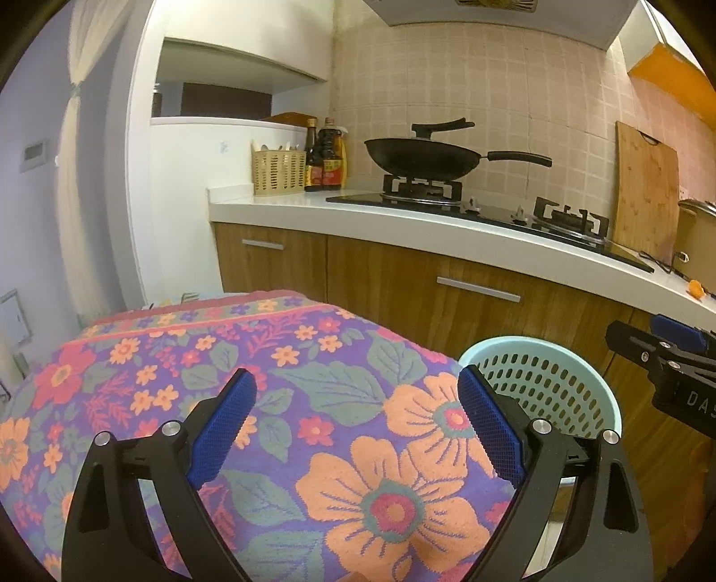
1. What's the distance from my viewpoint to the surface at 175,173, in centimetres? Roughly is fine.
53 centimetres or so.
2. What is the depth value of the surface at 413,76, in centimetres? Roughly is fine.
Somewhere near 77 centimetres.
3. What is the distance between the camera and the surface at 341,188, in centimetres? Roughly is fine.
The depth is 103 centimetres.
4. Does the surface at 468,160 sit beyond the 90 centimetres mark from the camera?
no
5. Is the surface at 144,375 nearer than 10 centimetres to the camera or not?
no
